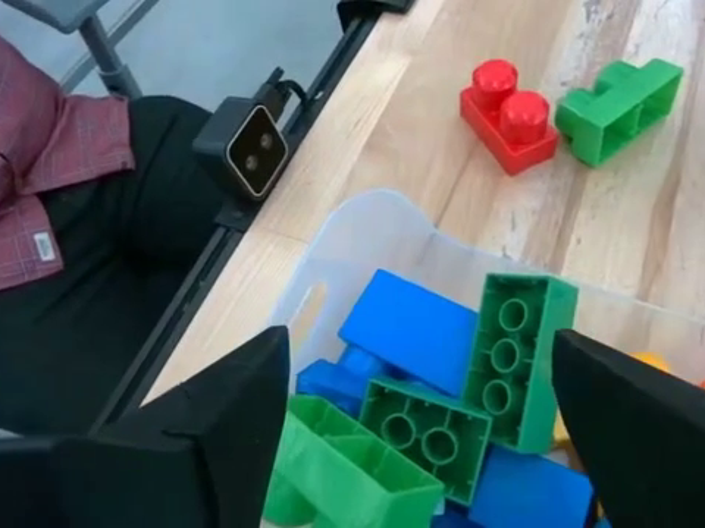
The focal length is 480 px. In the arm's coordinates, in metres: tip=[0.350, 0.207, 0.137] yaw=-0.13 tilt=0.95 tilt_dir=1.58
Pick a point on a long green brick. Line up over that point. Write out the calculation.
Long green brick: at (345, 483)
Going straight down, the gripper lands at: (447, 426)
Gap right in the image ≈ -0.029 m
Gap up in the image ≈ -0.022 m
Image right, in the arm's axes = (cos(yaw), sin(yaw)) = (cos(-0.13), sin(-0.13)) = (0.992, -0.130)
Image up, in the arm's axes = (-sin(yaw), cos(yaw)) = (0.130, 0.992)
Move = gap right × image right + gap up × image up = -0.029 × (0.992, -0.130) + (-0.022) × (0.130, 0.992) = (-0.032, -0.018) m
Target = tip + move = (0.350, 0.207) + (-0.032, -0.018) = (0.318, 0.189) m
Length of the move = √((-0.032)² + (-0.018)²) = 0.037 m
Lined up before moving (within 0.02 m)? 0.037 ≥ 0.02, so no
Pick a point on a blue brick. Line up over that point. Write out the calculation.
Blue brick: at (409, 324)
Going straight down, the gripper lands at: (447, 426)
Gap right in the image ≈ -0.015 m
Gap up in the image ≈ 0.050 m
Image right, in the arm's axes = (cos(yaw), sin(yaw)) = (cos(-0.13), sin(-0.13)) = (0.992, -0.130)
Image up, in the arm's axes = (-sin(yaw), cos(yaw)) = (0.130, 0.992)
Move = gap right × image right + gap up × image up = -0.015 × (0.992, -0.130) + 0.050 × (0.130, 0.992) = (-0.008, 0.052) m
Target = tip + move = (0.350, 0.207) + (-0.008, 0.052) = (0.342, 0.259) m
Length of the move = √((-0.008)² + 0.052²) = 0.053 m
Lined up before moving (within 0.02 m)? 0.053 ≥ 0.02, so no
